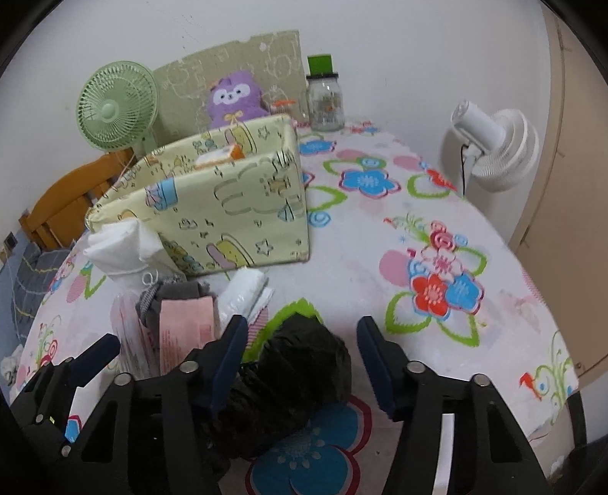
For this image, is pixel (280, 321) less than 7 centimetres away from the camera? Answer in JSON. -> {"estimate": false}
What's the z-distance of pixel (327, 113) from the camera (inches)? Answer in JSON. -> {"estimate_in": 18.0}
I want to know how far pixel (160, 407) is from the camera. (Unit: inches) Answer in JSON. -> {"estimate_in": 2.2}
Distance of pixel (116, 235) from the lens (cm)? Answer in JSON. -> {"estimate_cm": 12.9}
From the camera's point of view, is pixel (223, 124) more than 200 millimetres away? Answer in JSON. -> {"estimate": true}
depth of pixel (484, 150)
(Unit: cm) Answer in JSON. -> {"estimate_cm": 48.3}
